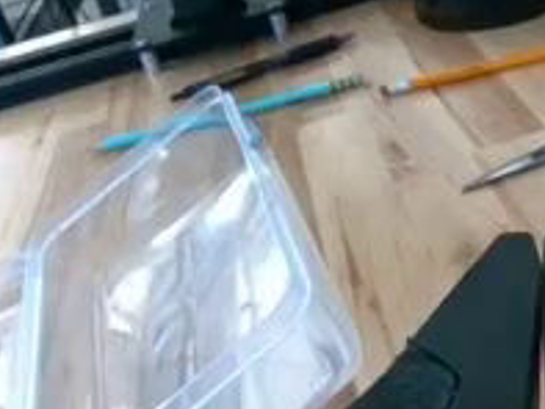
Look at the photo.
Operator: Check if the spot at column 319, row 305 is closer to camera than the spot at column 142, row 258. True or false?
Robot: True.
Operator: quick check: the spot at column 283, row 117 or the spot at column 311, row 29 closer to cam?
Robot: The spot at column 283, row 117.
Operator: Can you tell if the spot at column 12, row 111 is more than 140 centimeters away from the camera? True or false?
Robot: False.
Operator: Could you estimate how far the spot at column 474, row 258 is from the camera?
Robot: 39.4 centimeters.
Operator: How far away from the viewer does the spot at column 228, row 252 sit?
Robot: 46.4 centimeters.
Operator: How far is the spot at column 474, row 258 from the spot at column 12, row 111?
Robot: 47.8 centimeters.
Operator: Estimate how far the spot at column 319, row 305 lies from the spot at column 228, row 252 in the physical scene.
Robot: 7.8 centimeters.
